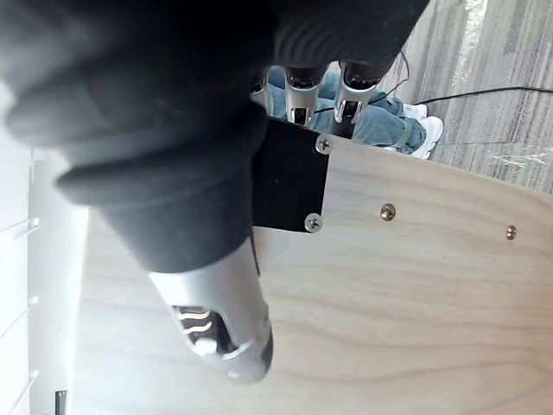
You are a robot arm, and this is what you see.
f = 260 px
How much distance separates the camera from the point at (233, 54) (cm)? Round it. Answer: approximately 5 cm
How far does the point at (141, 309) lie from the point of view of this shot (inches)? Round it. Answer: approximately 4 in
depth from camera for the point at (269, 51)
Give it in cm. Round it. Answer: approximately 6 cm
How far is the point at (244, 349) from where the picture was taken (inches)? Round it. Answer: approximately 3 in
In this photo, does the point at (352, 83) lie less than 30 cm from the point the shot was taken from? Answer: yep
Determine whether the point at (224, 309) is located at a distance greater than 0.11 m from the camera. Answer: nope
